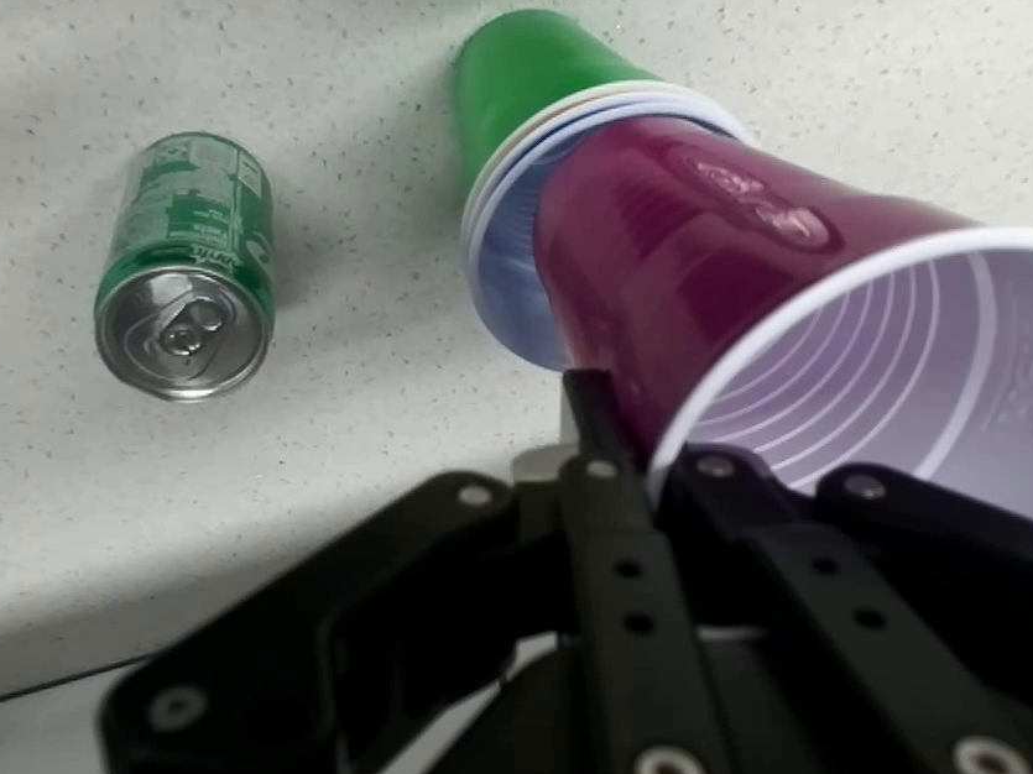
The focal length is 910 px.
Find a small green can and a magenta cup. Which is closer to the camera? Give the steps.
Small green can: at (184, 304), depth ≈ 28.7 cm
Magenta cup: at (773, 267), depth ≈ 13.4 cm
Depths: 13.4 < 28.7
Closer to the camera: magenta cup
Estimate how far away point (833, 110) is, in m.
0.392
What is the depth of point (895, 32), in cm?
37.4
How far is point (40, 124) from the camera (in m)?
0.351
